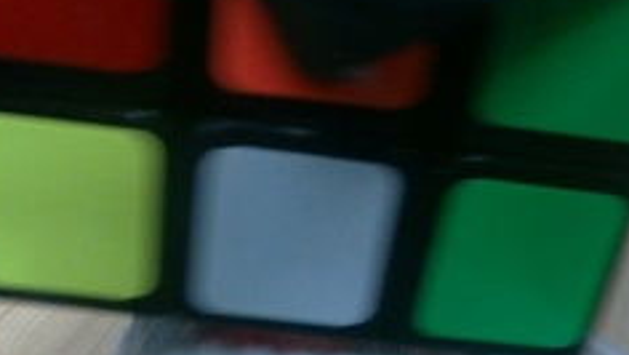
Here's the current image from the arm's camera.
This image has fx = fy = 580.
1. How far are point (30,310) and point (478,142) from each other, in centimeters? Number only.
17.6
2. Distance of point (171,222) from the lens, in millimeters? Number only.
37
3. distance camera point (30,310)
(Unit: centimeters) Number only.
17.5
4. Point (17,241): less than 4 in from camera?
Yep.
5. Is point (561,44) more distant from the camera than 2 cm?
Yep.
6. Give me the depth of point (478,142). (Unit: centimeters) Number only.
3.6
